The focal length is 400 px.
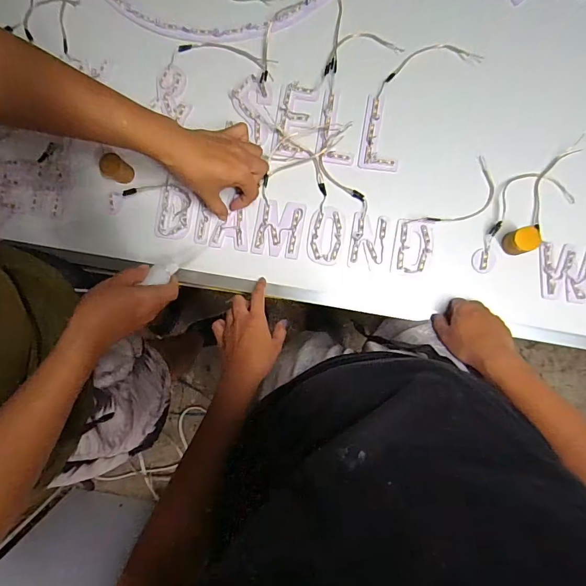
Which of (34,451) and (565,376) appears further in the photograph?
(565,376)

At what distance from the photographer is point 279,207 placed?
0.587m

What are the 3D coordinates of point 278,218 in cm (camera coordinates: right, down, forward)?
(-2.2, -10.9, 58.6)

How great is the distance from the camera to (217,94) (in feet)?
1.969

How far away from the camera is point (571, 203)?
0.567m

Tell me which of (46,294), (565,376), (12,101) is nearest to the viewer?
(12,101)

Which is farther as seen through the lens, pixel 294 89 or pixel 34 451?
pixel 294 89

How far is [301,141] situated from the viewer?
23.08 inches

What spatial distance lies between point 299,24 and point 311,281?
38.0cm

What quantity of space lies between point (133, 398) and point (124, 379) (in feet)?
0.139

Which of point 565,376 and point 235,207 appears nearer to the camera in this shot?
point 235,207

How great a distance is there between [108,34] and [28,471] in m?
0.612

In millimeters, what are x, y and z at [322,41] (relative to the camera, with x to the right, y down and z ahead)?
(44, -371, 588)

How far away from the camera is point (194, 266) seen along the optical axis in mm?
597

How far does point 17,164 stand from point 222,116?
325mm

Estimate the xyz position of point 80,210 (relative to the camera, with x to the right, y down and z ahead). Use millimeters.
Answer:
(-322, -126, 604)

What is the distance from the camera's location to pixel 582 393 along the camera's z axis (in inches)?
51.91

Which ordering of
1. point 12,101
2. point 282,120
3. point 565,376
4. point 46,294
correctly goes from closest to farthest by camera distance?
1. point 12,101
2. point 46,294
3. point 282,120
4. point 565,376

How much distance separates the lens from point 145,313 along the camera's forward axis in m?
0.486

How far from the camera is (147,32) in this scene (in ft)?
1.974

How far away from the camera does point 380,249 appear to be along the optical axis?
1.886 ft

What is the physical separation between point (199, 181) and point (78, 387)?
275 millimetres

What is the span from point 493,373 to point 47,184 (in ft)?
2.196
